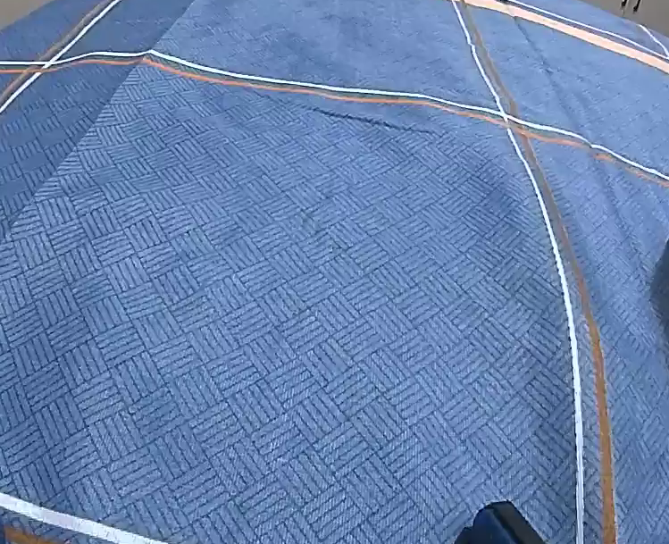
1. Would the spot at pixel <154, 108> be more than 6 in from the camera in this shot? Reply YES or NO.
YES
2. Work out whether the spot at pixel <133, 0> or the spot at pixel <437, 110> is the more distant one.
the spot at pixel <133, 0>
3. quick check: the spot at pixel <543, 87> or the spot at pixel <35, 78> closer to cam?
the spot at pixel <35, 78>
4. From this vantage point, how far off is the spot at pixel <281, 480> (inches)?
~4.3 in
5. Measure the spot at pixel <35, 78> to the spot at pixel <281, 480>, straight line. (in inches)
~8.4 in
